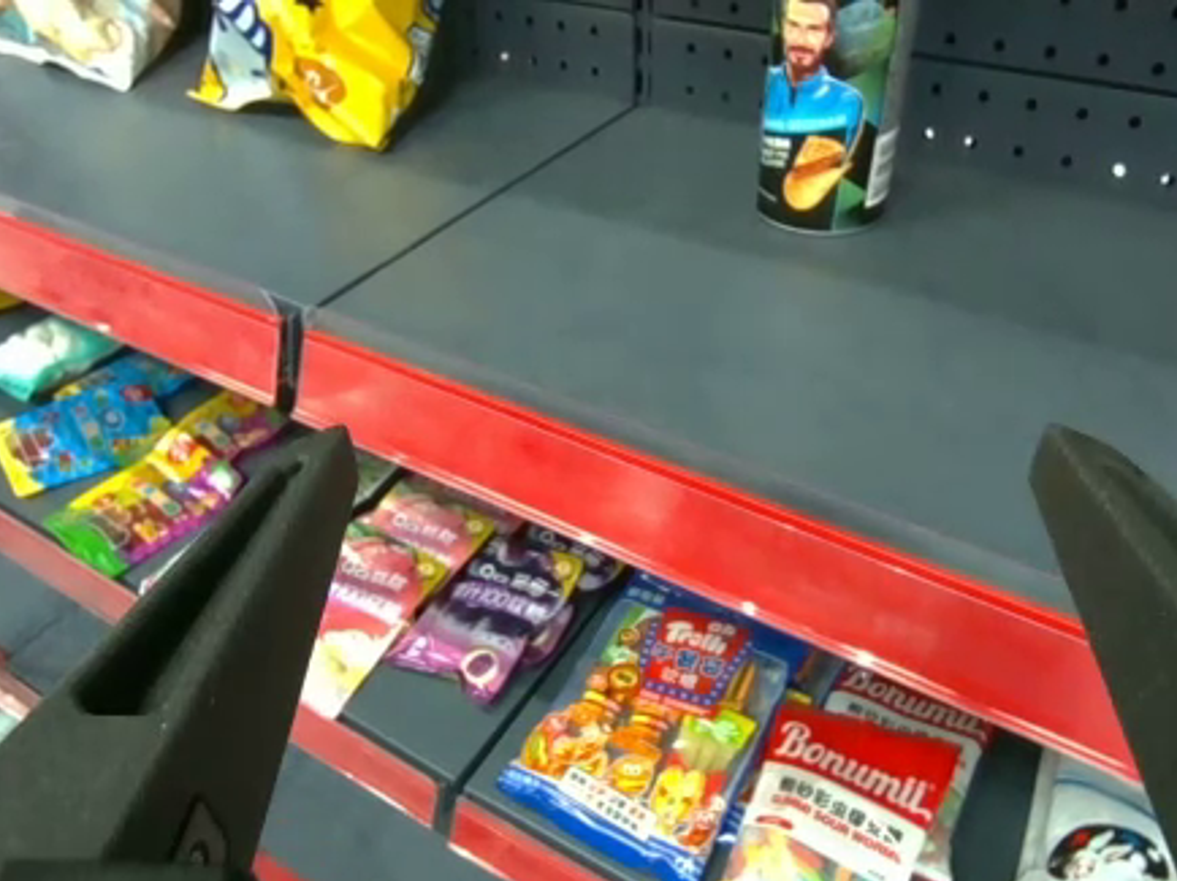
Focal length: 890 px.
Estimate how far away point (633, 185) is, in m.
0.475
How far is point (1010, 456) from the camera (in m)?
0.307
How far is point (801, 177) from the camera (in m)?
0.411
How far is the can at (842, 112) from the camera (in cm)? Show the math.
Physical size ≈ 6.0 cm
Endpoints: (763, 103), (898, 120)
Size in the image = √((898 - 763)² + (120 - 103)²) = 136 px
Depth = focal length · physical size / size in the image = 890 · 6.0 / 136 = 39.3 cm
